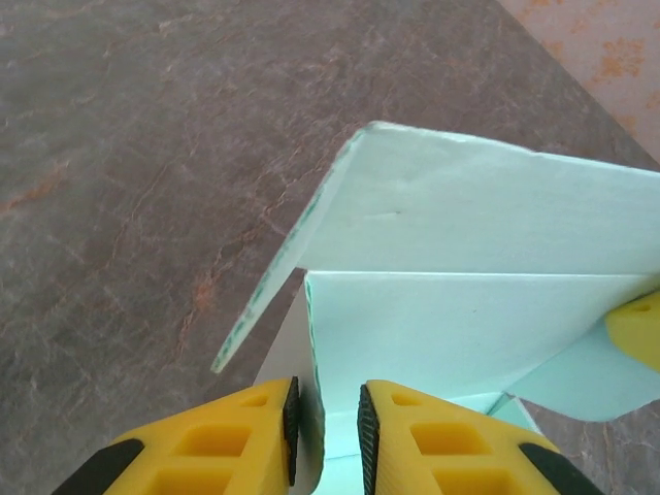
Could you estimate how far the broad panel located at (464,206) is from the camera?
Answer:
9.2 centimetres.
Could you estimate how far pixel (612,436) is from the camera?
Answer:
27.5 centimetres.
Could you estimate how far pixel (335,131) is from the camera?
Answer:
31.1 centimetres.
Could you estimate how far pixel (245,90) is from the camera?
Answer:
29.6 centimetres.
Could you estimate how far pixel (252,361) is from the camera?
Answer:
20.9 centimetres.
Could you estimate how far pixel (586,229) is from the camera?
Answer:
10.9 centimetres.
